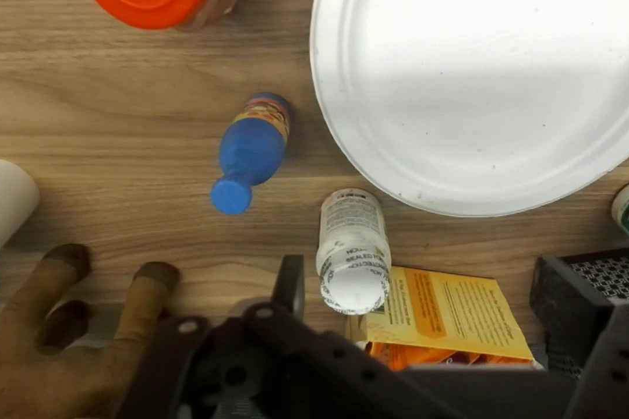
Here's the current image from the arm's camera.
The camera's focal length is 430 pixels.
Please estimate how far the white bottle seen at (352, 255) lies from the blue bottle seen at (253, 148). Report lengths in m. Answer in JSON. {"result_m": 0.080}
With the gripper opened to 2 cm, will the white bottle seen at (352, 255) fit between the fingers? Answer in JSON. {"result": false}
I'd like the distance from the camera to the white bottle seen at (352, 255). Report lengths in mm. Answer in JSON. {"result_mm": 236}
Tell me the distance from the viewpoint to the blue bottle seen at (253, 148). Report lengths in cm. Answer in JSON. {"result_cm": 20.2}
